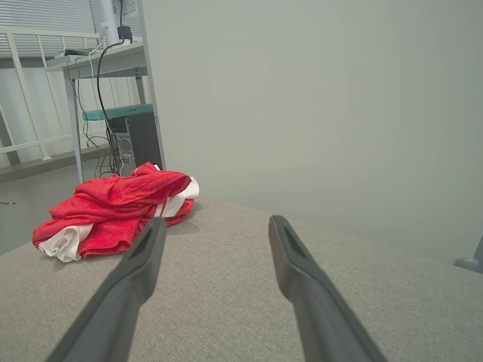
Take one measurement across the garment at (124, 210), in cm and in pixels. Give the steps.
Actual size ≈ 27.7 cm
Edges: (32, 238), (198, 188)
Size in pixels = sqrt((198 - 32)^2 + (238 - 188)^2) = 173 px
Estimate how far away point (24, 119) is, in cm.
221.9
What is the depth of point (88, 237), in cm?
38.0
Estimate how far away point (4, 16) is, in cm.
187.0
